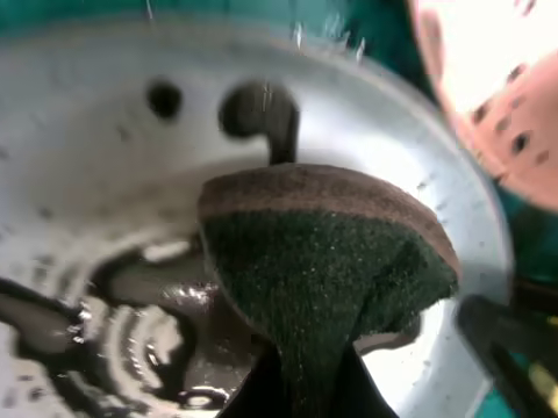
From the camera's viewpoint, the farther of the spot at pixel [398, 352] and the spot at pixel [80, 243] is the spot at pixel [398, 352].
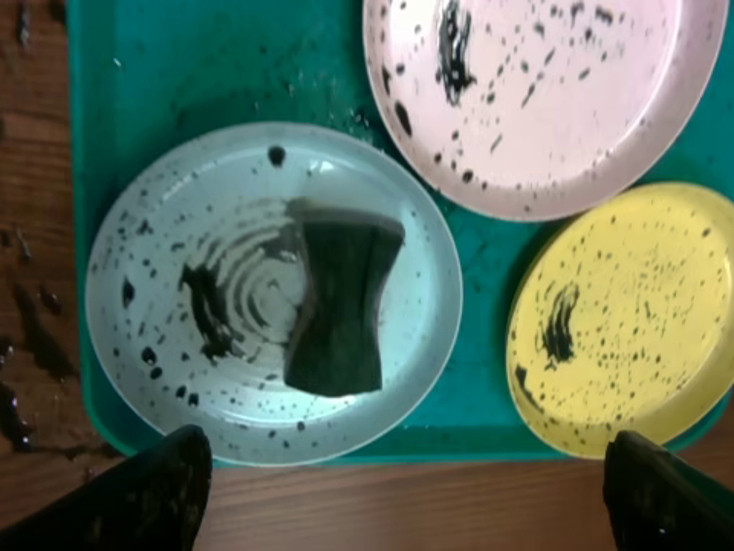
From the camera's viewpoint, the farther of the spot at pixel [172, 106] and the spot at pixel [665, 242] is the spot at pixel [665, 242].
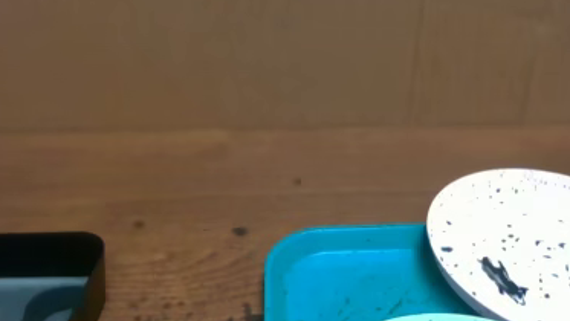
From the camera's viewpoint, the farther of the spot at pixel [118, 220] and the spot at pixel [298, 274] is the spot at pixel [118, 220].
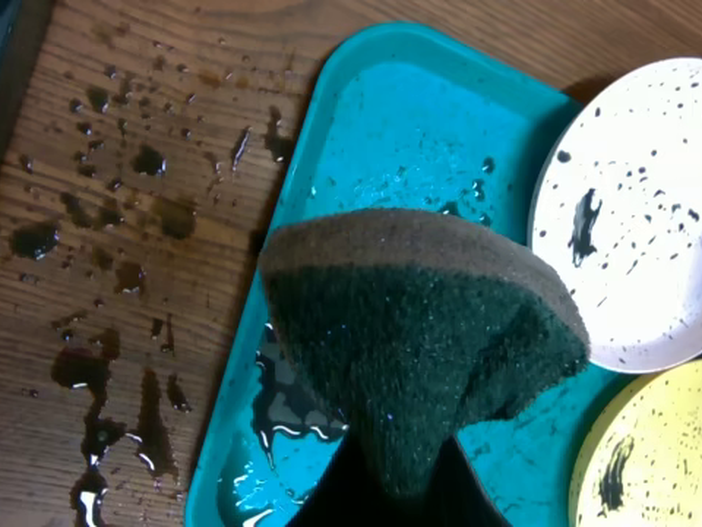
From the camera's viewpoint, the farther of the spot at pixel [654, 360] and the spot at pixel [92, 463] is the spot at pixel [654, 360].
